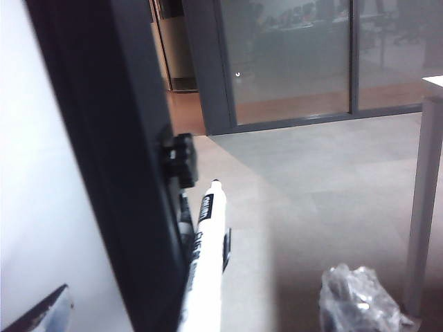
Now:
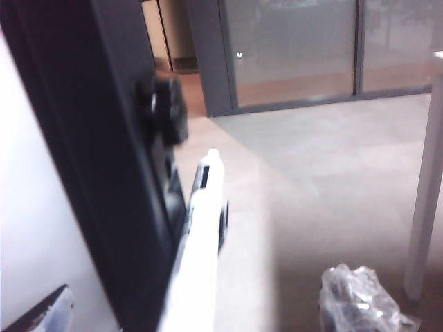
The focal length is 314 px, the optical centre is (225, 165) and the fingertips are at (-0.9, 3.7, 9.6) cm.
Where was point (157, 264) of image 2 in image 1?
[174, 281]
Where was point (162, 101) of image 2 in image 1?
[179, 153]
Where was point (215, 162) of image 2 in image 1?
[218, 193]
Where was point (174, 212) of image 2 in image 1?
[186, 235]
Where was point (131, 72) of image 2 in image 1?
[157, 131]
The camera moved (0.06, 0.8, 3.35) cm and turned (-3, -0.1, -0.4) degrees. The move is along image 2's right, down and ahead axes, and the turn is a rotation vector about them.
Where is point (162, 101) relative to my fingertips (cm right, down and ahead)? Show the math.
Match in image 1: (179, 153)
Lens distortion: small
Without the rotation = (179, 153) rotated by (3, 0.1, 0.4) degrees = (180, 136)
Shift in y = 136 − 101 = 35 px
Pixels from centre = 136 − 165 = -29 px
Depth = (focal length × move down − pixels from centre × move ahead) ÷ shift = (314 × 0.8 − (-29) × 3.35) ÷ 35 = (251.2 − (-97.15)) ÷ 35 = 348.35 ÷ 35 = 10.0 cm
Right of the camera = (x − centre x) × depth ÷ focal length = (162 − 225) × 10.0 ÷ 314 = -2.0 cm
Down from the camera = (y − centre y) × depth ÷ focal length = (101 − 165) × 10.0 ÷ 314 = -2.0 cm
Offset = (right, down, depth) − fingertips = (-2.0, -2.0, 10.0) − (-0.9, 3.7, 9.6) = (-1.1, -5.7, 0.4) cm
Would the fingertips close on that exact spot? no
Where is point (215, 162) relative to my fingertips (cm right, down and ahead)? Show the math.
Match in image 1: (218, 193)
Lens distortion: small, but the parallax is too slight for a reliable depth
Depth ≈ 17.9 cm
Right of the camera = (x − centre x) × depth ÷ focal length = (215 − 225) × 17.9 ÷ 314 = -0.6 cm
Down from the camera = (y − centre y) × depth ÷ focal length = (162 − 165) × 17.9 ÷ 314 = -0.2 cm
Offset = (right, down, depth) − fingertips = (-0.6, -0.2, 17.9) − (-0.9, 3.7, 9.6) = (0.3, -3.9, 8.3) cm
Would the fingertips close on that exact spot? no
